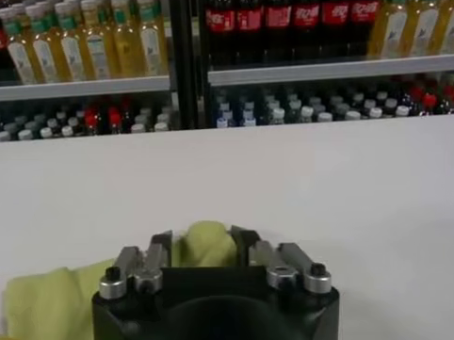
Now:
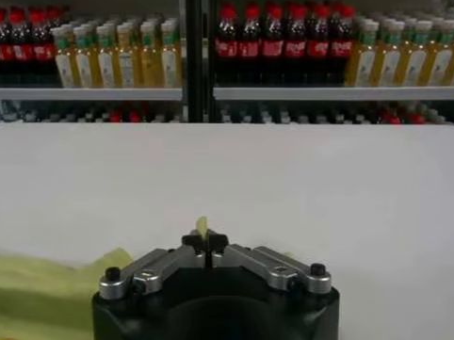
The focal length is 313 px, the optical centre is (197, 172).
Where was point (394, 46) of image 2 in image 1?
[430, 3]
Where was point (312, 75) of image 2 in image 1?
[328, 48]
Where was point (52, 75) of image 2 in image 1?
[6, 70]
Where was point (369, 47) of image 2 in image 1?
[399, 7]
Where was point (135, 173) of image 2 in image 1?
[99, 241]
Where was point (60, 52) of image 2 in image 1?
[13, 39]
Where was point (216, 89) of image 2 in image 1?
[210, 74]
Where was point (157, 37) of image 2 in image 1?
[133, 12]
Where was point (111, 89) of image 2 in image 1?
[83, 82]
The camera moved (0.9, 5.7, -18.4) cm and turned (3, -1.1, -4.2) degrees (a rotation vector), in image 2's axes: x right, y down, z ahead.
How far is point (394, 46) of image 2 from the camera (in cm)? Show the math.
Match in image 1: (430, 3)
Lens distortion: small
Corrected for the turn = (430, 3) rotated by (-3, 1.1, 4.2) degrees = (445, 39)
Shift in x = 445 − 394 = 51 px
Pixels from centre = 445 − 197 = 248 px
Depth = (focal length × move right − pixels from centre × move ahead) / shift = (313 × 0.9 − 248 × (-18.4)) / 51 = (281.7 − (-4563.2)) / 51 = 4844.9 / 51 = 95.0 cm
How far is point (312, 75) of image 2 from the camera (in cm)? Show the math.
Match in image 1: (328, 48)
Lens distortion: small
Corrected for the turn = (328, 48) rotated by (-3, 1.1, 4.2) degrees = (341, 76)
Shift in x = 341 − 312 = 29 px
Pixels from centre = 341 − 197 = 144 px
Depth = (focal length × move right − pixels from centre × move ahead) / shift = (313 × 0.9 − 144 × (-18.4)) / 29 = (281.7 − (-2649.6)) / 29 = 2931.3 / 29 = 101.1 cm
